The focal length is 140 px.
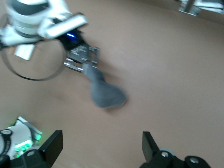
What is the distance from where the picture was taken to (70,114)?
72.9 cm

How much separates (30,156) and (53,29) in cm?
36.9

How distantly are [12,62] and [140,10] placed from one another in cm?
83.8

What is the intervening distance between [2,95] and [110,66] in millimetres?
729

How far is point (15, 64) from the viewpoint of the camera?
84.9cm

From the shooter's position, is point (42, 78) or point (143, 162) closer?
point (143, 162)

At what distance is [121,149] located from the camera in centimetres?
65.1

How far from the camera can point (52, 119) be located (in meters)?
0.754

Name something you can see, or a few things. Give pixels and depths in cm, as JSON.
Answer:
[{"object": "towel", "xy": [104, 93], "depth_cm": 57.9}]

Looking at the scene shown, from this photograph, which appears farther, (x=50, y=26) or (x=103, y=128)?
(x=103, y=128)

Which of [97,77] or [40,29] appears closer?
[40,29]

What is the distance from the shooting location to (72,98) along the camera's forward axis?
0.734 metres

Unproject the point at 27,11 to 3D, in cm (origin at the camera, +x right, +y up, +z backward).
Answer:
(-23.9, 20.4, -37.4)

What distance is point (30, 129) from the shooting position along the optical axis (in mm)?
781

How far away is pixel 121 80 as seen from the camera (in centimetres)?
67.6

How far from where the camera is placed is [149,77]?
646 millimetres

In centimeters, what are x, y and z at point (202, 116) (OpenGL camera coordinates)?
(38.7, -13.9, -57.9)

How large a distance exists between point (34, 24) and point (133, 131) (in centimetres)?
57.5
